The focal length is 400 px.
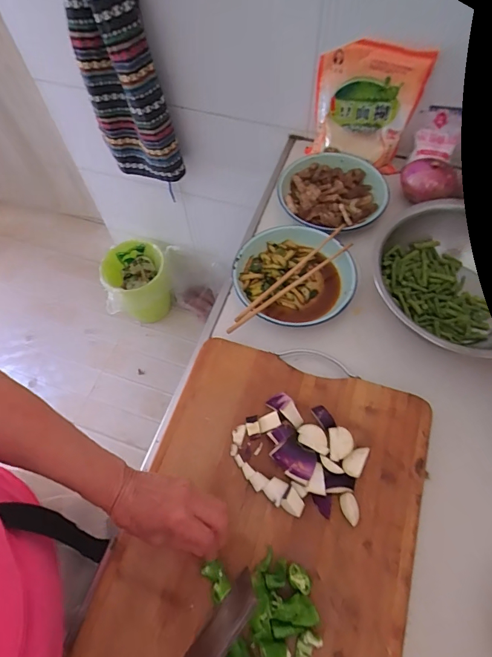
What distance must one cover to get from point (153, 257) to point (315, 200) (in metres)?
0.74

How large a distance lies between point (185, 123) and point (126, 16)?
0.810ft

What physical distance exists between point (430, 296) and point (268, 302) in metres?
0.24

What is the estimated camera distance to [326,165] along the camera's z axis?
72.3cm

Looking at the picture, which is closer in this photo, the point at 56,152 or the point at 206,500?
the point at 206,500

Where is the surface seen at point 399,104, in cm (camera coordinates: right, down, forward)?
(25.4, -37.0, 65.7)

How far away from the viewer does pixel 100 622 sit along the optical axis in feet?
1.40

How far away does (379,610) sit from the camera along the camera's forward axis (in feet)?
1.38

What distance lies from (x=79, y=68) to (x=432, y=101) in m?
0.66

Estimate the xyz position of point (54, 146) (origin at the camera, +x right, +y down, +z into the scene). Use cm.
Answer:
(-55.9, -52.9, 115.6)

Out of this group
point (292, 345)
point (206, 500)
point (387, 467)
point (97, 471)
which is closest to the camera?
point (97, 471)

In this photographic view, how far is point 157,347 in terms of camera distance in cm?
135.1

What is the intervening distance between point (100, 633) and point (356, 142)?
79.9 centimetres

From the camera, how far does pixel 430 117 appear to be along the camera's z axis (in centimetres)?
68.3

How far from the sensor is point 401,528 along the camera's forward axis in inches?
17.81

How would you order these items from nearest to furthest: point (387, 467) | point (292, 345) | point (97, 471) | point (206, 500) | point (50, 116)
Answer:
point (97, 471)
point (206, 500)
point (387, 467)
point (292, 345)
point (50, 116)

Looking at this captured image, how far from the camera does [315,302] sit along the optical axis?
0.61 metres

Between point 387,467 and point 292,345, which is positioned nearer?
point 387,467

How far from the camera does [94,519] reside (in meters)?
0.55

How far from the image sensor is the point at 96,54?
2.340ft

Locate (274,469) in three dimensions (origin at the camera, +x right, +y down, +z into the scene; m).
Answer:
(0.034, 0.171, 0.481)

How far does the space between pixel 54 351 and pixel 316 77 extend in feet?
3.80

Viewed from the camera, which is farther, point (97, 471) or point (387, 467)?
point (387, 467)
